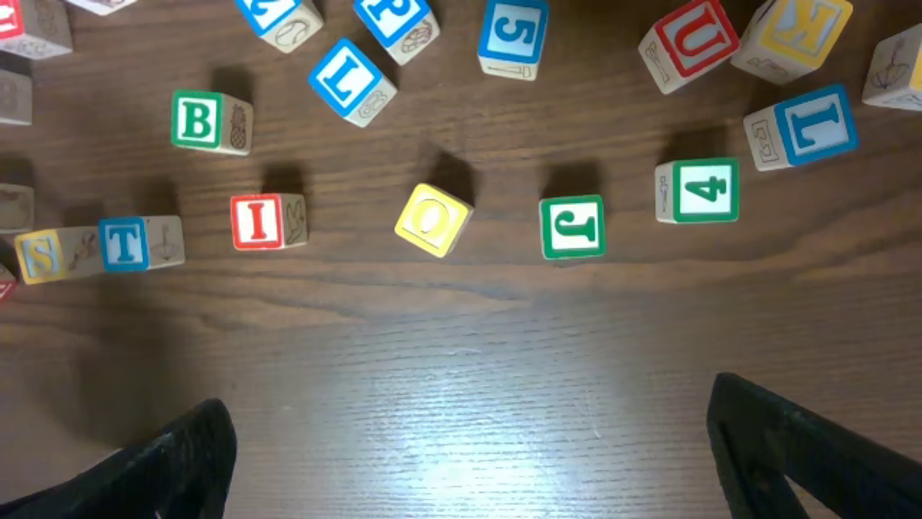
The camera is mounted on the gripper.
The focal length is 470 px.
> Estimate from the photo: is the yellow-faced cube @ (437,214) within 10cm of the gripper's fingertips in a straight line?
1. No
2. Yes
1
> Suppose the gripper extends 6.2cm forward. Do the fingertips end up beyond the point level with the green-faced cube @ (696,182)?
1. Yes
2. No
2
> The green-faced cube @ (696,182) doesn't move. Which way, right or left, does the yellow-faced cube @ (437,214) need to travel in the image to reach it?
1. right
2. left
1
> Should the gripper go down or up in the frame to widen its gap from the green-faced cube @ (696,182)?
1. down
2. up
1
